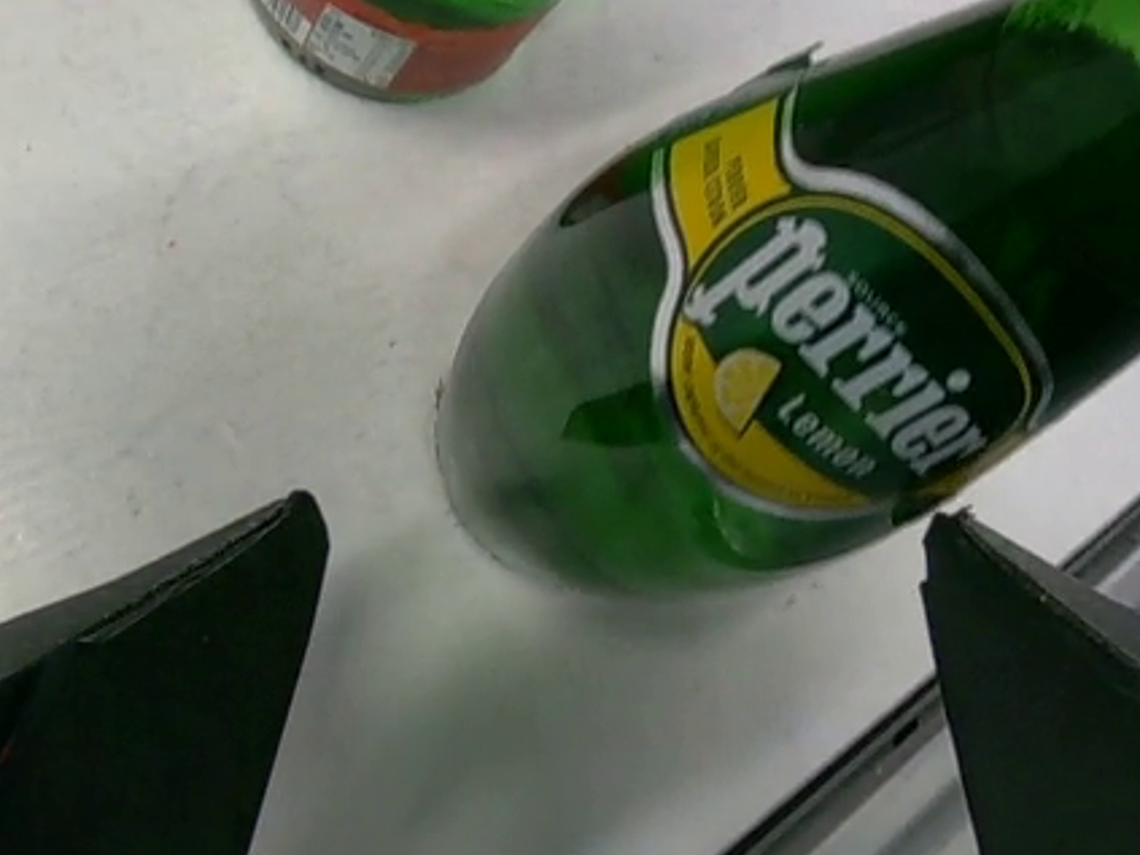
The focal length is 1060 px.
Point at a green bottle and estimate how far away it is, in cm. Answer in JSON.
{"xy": [855, 276], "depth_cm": 10.3}
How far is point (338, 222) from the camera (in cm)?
21.0
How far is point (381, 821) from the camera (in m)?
0.19
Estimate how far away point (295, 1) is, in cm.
18.9
